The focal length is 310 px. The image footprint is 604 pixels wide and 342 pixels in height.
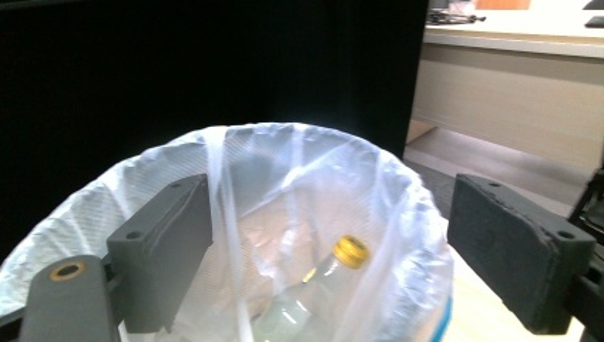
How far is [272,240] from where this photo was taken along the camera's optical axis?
331mm

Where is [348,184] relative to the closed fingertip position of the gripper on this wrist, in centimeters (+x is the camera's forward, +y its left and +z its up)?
(13.7, -2.9, -0.5)

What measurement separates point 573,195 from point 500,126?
504mm

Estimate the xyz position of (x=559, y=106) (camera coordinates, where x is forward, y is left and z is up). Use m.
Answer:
(1.284, -1.077, 0.269)

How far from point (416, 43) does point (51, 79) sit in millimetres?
1238

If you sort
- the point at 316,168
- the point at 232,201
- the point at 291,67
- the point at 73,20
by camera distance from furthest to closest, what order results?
the point at 291,67 > the point at 73,20 > the point at 232,201 > the point at 316,168

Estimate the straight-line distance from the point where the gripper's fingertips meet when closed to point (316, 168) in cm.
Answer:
15.7

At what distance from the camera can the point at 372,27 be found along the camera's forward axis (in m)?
1.199

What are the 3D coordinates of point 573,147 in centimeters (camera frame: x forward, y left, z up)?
(130.4, -115.4, 9.8)

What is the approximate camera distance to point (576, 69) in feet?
3.921

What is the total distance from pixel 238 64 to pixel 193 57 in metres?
0.155

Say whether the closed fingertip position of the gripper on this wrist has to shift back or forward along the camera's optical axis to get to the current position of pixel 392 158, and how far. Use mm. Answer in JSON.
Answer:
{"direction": "forward", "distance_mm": 98}

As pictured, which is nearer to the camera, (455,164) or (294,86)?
(294,86)

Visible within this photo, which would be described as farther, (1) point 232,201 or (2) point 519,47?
(2) point 519,47

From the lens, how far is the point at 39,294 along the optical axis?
5.4 cm

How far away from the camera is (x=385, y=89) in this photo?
1361mm

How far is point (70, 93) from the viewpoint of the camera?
2.580 ft

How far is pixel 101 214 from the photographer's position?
0.226 meters

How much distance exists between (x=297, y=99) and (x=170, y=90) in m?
0.494

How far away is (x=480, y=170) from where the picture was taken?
1767mm

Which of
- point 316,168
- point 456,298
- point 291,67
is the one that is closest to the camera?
point 316,168

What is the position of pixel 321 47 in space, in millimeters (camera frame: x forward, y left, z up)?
(1218, -78, 484)

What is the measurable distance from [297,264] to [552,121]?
4.925 ft

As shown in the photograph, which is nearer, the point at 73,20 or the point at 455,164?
the point at 73,20

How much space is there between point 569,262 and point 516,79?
163.6 centimetres

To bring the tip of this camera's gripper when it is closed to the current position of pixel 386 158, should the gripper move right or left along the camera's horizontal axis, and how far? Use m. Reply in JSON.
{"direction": "right", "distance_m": 0.050}

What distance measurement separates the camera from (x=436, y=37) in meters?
1.554
